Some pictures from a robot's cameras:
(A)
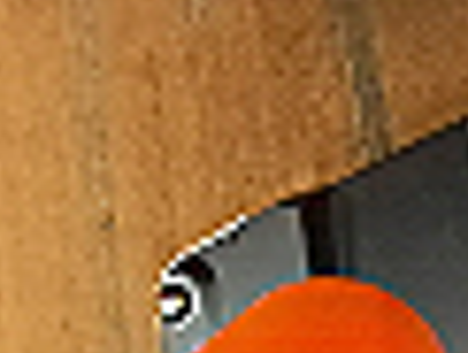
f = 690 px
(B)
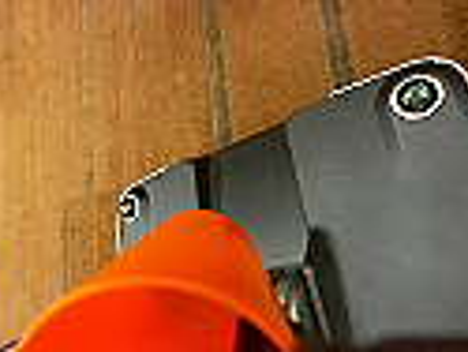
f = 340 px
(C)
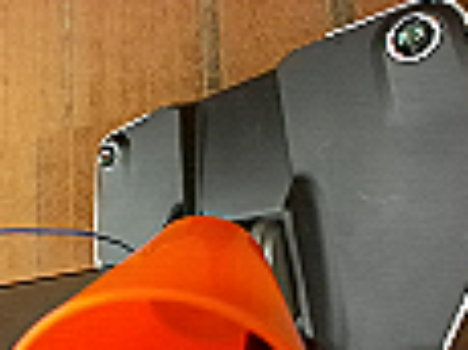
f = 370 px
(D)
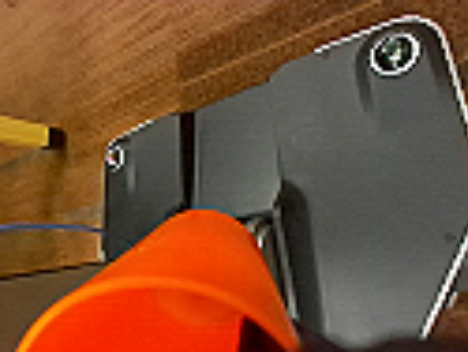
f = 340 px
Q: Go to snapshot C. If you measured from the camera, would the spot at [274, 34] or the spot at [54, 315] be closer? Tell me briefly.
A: That would be the spot at [54, 315].
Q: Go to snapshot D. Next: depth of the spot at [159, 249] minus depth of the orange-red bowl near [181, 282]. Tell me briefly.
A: by 0.1 ft
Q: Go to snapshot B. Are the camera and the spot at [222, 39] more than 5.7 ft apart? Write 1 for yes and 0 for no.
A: 0
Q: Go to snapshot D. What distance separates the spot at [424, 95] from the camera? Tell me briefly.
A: 1.3 ft or so.
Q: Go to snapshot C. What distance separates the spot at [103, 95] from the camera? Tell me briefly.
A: Maybe 3.8 ft.
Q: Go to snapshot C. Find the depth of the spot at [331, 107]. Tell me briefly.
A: 1.6 ft from the camera.
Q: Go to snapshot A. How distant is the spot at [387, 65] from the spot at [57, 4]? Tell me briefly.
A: I'd say 2.7 ft.
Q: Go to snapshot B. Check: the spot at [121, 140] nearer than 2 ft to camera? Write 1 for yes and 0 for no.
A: 0
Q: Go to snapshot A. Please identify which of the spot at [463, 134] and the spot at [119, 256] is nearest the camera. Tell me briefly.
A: The closer one is the spot at [463, 134].
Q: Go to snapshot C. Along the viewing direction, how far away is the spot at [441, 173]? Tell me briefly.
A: About 1.4 ft.
